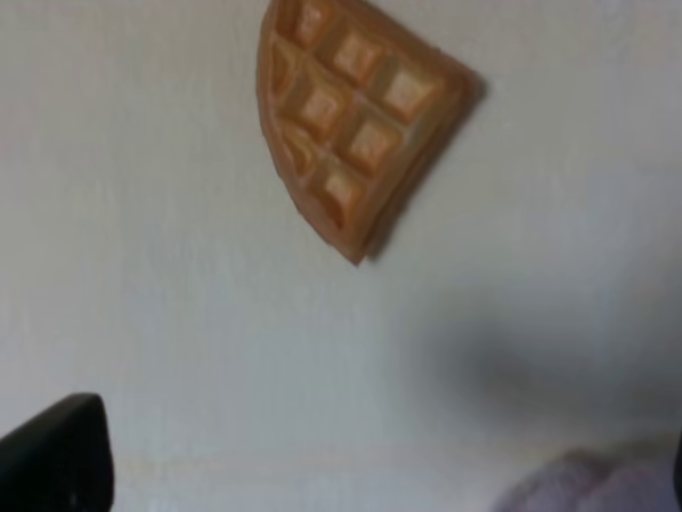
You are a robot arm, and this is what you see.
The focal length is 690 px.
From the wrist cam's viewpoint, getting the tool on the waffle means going up.
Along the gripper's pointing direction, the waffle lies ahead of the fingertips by 16 cm.
